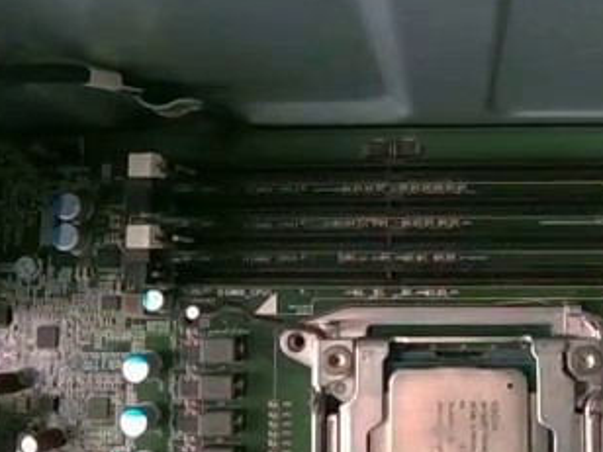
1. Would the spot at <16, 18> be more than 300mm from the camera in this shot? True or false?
false
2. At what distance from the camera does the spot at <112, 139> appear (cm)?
24.6cm
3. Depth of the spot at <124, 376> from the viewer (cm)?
23.8cm
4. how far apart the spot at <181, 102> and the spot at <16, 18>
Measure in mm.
60mm
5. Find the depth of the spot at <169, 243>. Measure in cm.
22.9cm
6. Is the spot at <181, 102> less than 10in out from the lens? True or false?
true
